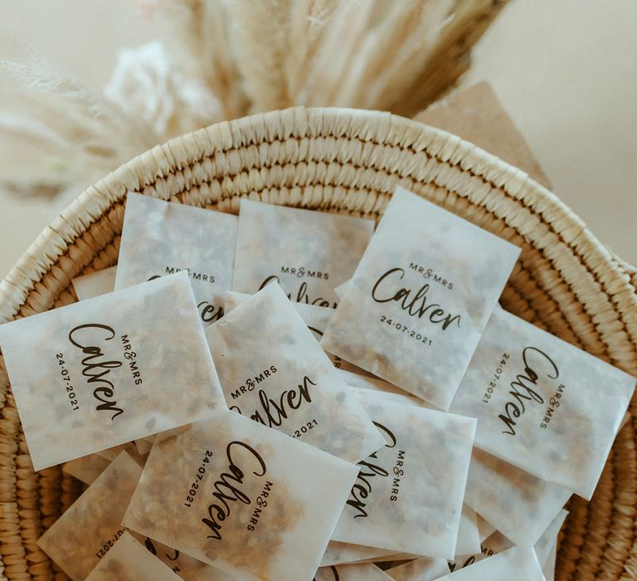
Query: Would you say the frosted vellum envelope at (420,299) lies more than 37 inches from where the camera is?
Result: No
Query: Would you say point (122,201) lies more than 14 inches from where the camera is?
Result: Yes
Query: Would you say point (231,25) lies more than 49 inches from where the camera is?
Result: No
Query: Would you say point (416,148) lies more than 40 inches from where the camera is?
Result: No
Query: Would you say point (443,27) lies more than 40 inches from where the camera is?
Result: No
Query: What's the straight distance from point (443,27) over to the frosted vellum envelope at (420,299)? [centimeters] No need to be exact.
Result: Somewhere around 16 centimeters.
